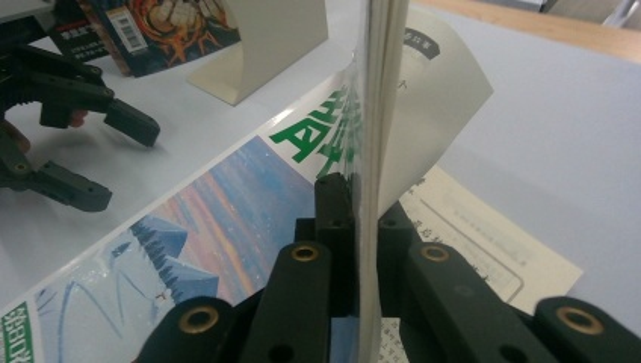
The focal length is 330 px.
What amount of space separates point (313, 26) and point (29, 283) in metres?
0.309

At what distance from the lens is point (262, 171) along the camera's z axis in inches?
9.55

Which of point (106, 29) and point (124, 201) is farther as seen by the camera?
point (106, 29)

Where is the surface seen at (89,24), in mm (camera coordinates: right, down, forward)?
(-261, -177, 371)

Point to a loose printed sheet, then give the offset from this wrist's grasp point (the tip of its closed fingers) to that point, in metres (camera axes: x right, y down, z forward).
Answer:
(484,250), offset (0.085, 0.033, 0.074)

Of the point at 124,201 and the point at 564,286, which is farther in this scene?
the point at 124,201

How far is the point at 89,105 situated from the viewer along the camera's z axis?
240mm

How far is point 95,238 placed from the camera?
22.3 centimetres

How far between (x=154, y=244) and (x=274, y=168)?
94mm

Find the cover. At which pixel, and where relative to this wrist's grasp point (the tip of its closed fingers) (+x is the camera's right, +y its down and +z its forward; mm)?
(227, 204), offset (-73, 10, 115)

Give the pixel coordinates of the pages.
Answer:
[374,91]

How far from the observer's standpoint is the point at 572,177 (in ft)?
0.687

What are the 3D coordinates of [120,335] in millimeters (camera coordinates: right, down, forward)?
(-110, 85, 179)

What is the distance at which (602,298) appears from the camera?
6.46 inches

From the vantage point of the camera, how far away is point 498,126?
0.805 feet

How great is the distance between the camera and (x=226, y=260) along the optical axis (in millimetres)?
201

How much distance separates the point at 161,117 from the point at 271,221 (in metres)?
0.167

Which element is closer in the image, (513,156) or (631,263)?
(631,263)

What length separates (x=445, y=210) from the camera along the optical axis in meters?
0.205

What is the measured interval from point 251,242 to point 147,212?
0.084m
